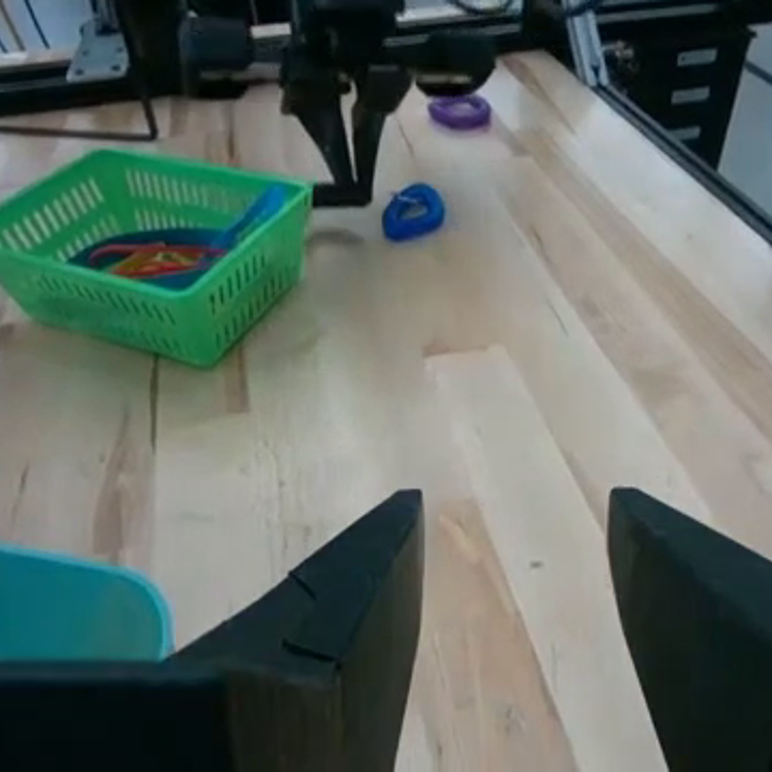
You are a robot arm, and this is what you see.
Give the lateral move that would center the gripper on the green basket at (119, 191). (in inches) 8.6 inches to the left
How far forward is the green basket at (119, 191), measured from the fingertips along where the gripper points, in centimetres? 34.2 centimetres
